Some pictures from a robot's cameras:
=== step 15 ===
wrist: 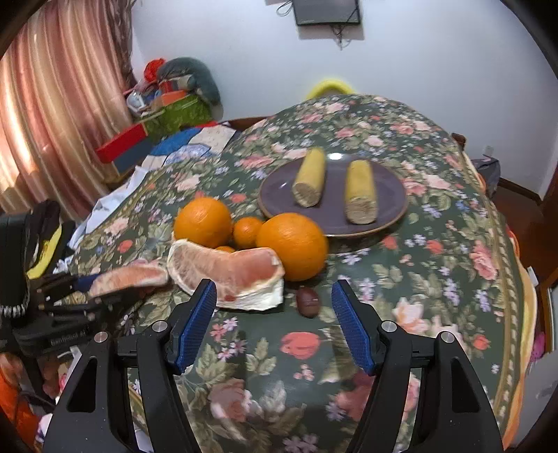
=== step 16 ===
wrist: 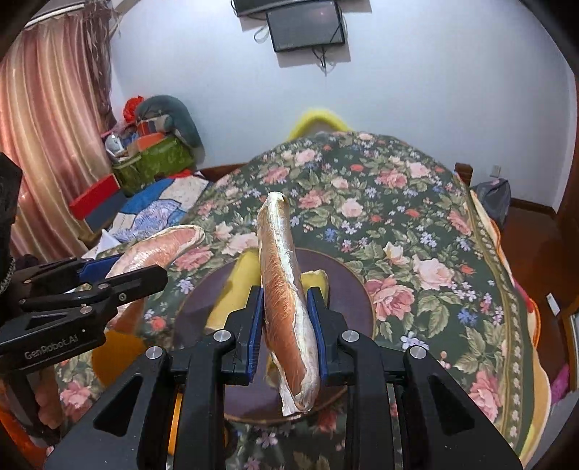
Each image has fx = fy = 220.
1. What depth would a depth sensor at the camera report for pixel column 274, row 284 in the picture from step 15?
0.168 meters
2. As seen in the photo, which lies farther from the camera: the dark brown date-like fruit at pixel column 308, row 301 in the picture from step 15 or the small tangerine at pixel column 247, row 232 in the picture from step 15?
The small tangerine
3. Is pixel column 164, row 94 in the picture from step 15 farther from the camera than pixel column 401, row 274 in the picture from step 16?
Yes
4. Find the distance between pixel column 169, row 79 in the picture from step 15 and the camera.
1.229 meters
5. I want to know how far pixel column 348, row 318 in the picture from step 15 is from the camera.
0.084 meters
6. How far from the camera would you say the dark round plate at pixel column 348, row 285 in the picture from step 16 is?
0.208 meters
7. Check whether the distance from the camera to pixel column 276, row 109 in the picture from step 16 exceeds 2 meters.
No
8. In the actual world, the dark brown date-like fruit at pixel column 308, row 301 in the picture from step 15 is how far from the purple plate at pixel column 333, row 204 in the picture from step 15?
0.138 meters
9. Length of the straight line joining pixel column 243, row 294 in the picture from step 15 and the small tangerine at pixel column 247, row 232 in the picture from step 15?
0.073 meters
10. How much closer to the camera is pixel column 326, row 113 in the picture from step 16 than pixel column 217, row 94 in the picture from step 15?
0.244 meters
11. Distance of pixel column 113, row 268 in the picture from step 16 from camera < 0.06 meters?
No
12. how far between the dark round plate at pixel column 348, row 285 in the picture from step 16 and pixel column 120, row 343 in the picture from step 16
0.224 meters
